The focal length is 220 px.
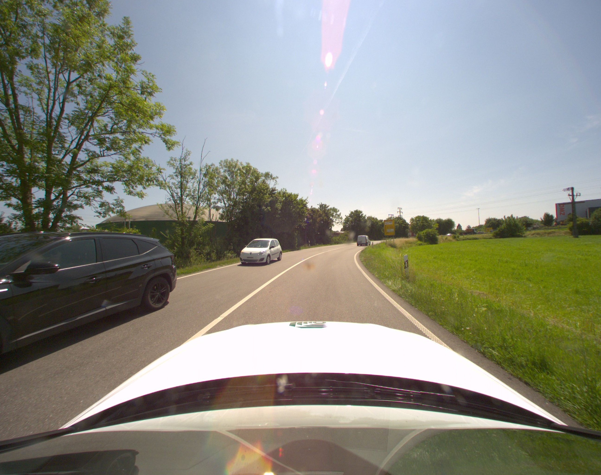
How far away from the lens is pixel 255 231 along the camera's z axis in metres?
21.9

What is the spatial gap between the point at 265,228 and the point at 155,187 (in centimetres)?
1415

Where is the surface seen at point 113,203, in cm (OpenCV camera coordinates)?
(-781, -131, 917)

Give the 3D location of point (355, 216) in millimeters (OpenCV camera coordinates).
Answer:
(13644, -5089, 60480)

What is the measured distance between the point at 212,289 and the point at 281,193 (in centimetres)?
2295

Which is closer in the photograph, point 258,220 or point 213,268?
point 213,268

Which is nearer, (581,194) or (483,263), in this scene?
(483,263)

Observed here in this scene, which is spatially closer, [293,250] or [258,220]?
[258,220]

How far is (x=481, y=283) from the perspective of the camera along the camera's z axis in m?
10.6

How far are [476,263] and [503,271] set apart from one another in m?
5.09

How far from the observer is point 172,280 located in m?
5.20

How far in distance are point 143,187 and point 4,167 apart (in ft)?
12.7

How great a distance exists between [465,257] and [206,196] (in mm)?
24387

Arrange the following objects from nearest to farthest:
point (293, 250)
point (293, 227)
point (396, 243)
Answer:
point (293, 250), point (293, 227), point (396, 243)

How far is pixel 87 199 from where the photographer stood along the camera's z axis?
26.6ft

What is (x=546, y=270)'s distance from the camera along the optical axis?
1268cm

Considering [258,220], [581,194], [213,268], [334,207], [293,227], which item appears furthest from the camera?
[581,194]

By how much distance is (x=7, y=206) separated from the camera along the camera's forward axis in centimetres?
740

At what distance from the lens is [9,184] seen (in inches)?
255

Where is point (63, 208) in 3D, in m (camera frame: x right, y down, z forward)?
(-8.19, -0.94, 7.63)

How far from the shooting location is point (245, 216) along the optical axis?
813 inches

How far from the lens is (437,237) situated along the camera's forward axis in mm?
66328

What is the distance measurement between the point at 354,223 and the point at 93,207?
56.9 metres
